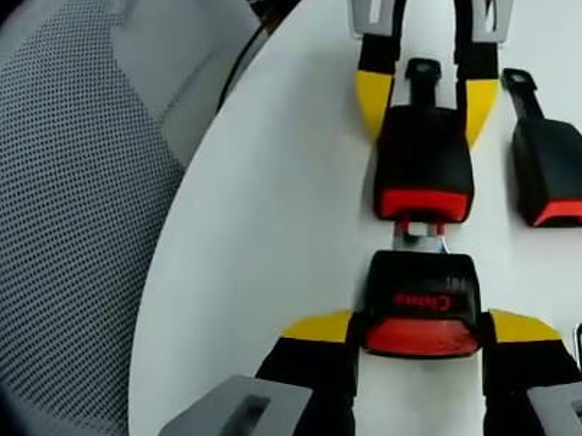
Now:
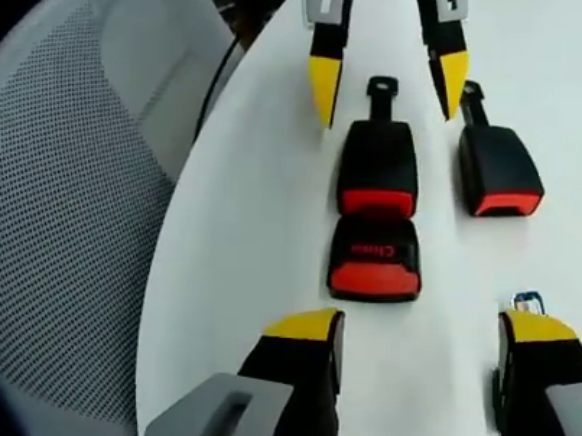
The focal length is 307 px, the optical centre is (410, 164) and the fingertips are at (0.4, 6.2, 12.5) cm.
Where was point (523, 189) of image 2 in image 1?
out of view
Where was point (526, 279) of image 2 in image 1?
out of view
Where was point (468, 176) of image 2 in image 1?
[527, 179]
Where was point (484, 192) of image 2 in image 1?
[547, 199]
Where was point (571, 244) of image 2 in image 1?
out of view
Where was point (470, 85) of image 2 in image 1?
[519, 75]
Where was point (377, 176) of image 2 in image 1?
[425, 174]
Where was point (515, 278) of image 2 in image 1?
[579, 302]
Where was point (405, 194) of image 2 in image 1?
[457, 195]
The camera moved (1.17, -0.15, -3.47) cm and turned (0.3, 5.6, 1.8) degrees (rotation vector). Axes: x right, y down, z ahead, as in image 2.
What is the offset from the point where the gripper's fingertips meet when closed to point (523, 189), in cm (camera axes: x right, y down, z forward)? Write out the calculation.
In image 1: out of view, so can't triangulate
Estimated depth ≈ 19.4 cm
Right of the camera ≈ 7.5 cm
Down from the camera ≈ 1.7 cm
From the fingertips = (right, down, depth) - fingertips = (7.5, 1.7, 19.4) - (0.4, 6.2, 12.5) = (7.1, -4.5, 6.9) cm
Between the fingers? no
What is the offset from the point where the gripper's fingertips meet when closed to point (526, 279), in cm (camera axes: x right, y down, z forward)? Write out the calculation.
In image 1: out of view, so can't triangulate
Estimated depth ≈ 18.6 cm
Right of the camera ≈ 7.8 cm
Down from the camera ≈ 7.7 cm
From the fingertips = (right, down, depth) - fingertips = (7.8, 7.7, 18.6) - (0.4, 6.2, 12.5) = (7.4, 1.5, 6.1) cm
Between the fingers? no
